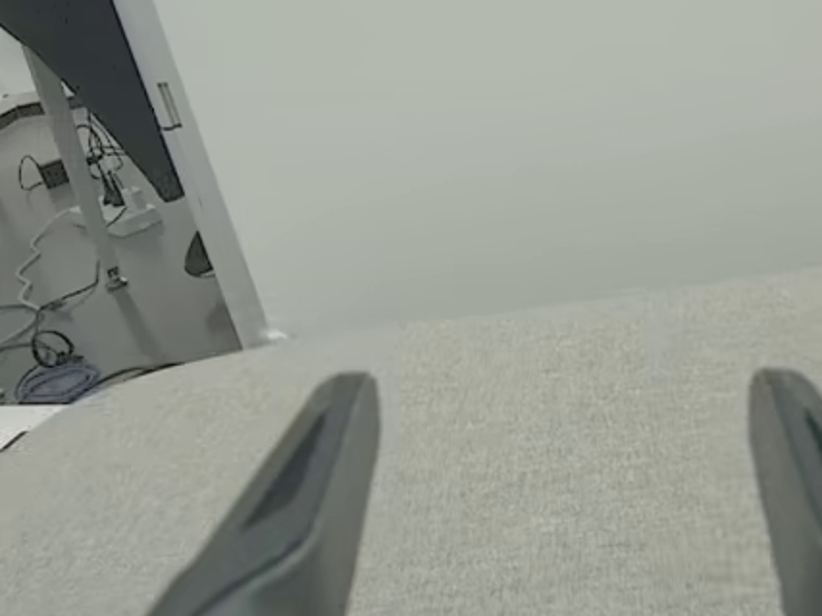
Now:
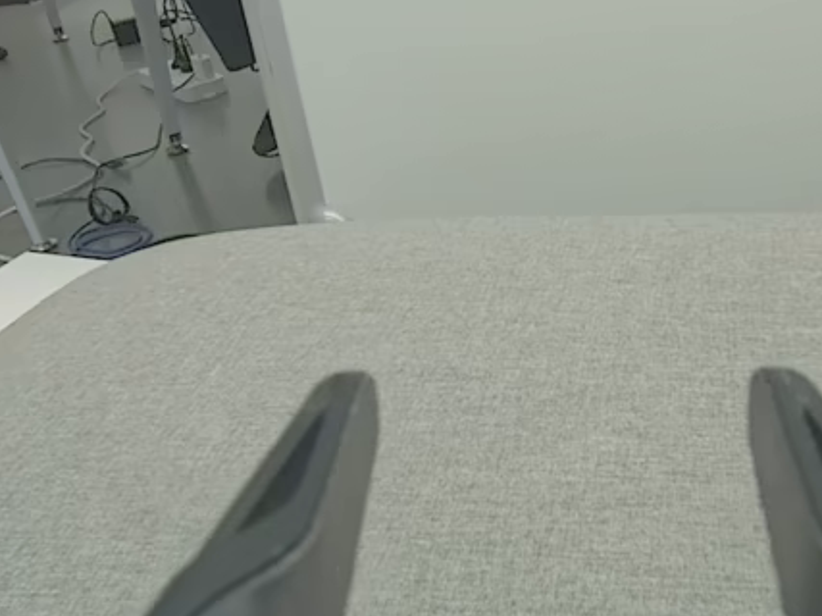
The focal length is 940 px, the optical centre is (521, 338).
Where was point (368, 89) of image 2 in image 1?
[295, 211]
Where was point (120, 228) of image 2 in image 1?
[66, 368]
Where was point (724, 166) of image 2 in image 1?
[640, 242]
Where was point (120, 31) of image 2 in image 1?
[47, 173]
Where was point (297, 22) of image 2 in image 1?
[221, 157]
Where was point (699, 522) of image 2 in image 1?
[635, 587]
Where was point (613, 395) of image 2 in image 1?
[547, 479]
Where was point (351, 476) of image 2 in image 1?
on the gripper
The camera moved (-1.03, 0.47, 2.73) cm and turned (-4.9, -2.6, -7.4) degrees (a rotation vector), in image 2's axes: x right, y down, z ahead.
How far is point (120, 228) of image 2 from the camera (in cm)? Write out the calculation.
Match in image 1: (66, 368)
Lens distortion: small
Without the rotation = (66, 368) rotated by (4.9, 2.6, 7.4) degrees = (121, 233)
Shift in y = 233 - 228 = 5 px, too small to triangulate
Depth by eye: about 138.8 cm
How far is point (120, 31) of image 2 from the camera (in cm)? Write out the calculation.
Match in image 1: (47, 173)
Lens distortion: small
Without the rotation = (47, 173) rotated by (4.9, 2.6, 7.4) degrees = (120, 36)
Shift in y = 36 - 31 = 5 px, too small to triangulate
Depth by eye: about 240.7 cm
